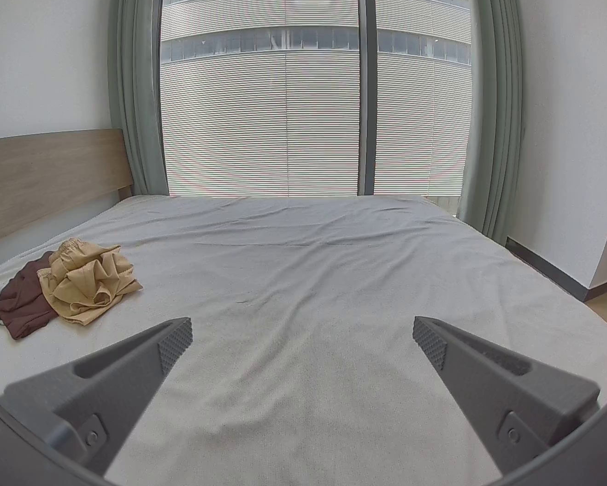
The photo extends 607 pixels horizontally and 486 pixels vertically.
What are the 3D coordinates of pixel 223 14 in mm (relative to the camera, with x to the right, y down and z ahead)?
(-539, -1481, 1078)

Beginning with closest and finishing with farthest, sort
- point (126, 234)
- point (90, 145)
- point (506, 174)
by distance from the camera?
point (126, 234)
point (90, 145)
point (506, 174)

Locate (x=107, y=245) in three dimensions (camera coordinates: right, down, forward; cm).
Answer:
(-76.0, 4.1, 77.4)

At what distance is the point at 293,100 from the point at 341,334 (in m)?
1.405

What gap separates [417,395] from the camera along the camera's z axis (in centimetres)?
33.2

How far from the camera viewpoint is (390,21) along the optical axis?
1.048 metres

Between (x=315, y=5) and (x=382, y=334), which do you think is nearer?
(x=382, y=334)

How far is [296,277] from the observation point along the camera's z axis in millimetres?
664

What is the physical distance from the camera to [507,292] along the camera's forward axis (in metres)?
0.530

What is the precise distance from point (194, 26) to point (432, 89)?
1.666 m

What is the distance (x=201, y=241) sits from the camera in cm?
86.2

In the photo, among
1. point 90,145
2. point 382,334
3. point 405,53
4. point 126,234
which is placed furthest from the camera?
point 405,53

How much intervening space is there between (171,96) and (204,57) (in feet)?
1.137

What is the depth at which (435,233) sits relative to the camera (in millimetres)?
915

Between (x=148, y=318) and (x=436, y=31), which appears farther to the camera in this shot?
(x=436, y=31)

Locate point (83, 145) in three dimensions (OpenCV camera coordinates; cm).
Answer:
(-124.0, -48.7, 95.6)

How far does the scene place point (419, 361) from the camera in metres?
0.394

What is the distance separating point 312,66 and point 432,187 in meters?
1.141

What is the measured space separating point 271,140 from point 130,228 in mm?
992

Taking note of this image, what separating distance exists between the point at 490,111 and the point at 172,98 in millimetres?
2135

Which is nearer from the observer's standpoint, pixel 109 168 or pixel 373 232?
pixel 373 232

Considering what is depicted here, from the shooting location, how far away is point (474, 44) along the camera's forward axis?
0.982 m

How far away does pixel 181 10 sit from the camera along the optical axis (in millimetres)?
1041
